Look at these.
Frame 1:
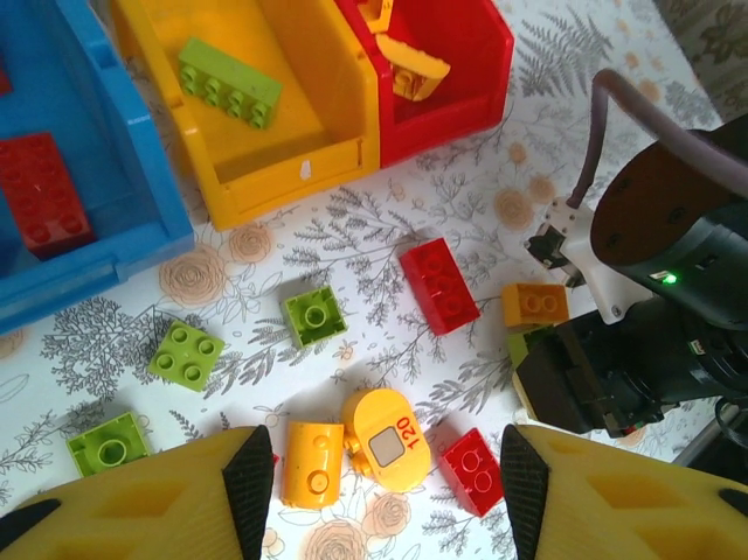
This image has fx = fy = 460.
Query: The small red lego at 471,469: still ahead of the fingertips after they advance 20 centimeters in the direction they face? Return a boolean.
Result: false
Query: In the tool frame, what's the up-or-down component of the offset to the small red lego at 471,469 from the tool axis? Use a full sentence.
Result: Relative to where the jaws point in the wrist view, the small red lego at 471,469 is 16.9 centimeters down.
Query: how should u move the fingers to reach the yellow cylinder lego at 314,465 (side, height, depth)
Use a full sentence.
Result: The three-part move needed to put the fingertips on the yellow cylinder lego at 314,465 is 3.9 centimeters to the left, 13.5 centimeters down and 11.6 centimeters forward.
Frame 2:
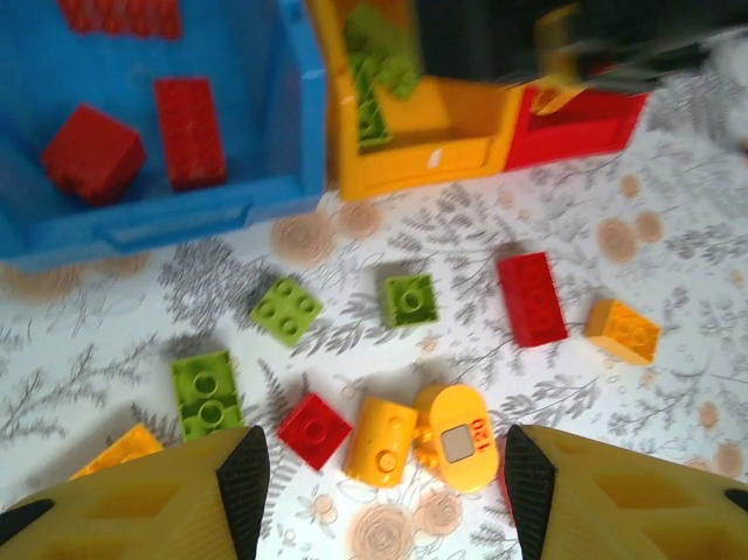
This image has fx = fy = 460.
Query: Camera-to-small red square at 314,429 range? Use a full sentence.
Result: The image puts the small red square at 314,429 at a depth of 25.6 centimeters.
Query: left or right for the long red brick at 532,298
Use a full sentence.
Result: Aligning the TCP with the long red brick at 532,298 requires a shift to the right.
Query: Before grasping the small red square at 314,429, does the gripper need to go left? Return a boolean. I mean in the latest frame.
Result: true
